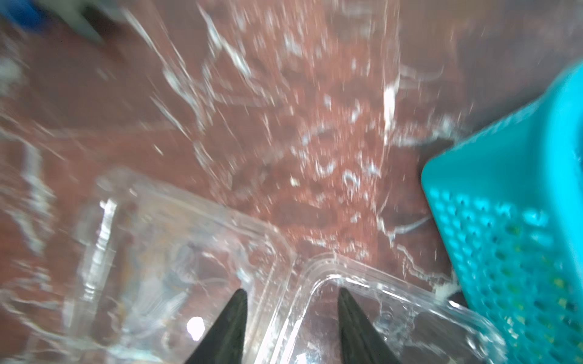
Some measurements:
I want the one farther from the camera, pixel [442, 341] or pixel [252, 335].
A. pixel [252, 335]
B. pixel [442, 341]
B. pixel [442, 341]
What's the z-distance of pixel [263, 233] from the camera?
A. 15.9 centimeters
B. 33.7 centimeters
A. 15.9 centimeters
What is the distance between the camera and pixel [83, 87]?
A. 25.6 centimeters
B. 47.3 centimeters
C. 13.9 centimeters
C. 13.9 centimeters
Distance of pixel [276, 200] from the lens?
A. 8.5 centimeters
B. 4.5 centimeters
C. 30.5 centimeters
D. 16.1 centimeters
D. 16.1 centimeters
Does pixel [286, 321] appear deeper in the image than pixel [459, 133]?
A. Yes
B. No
B. No
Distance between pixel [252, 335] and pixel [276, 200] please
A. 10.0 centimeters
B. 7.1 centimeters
A. 10.0 centimeters
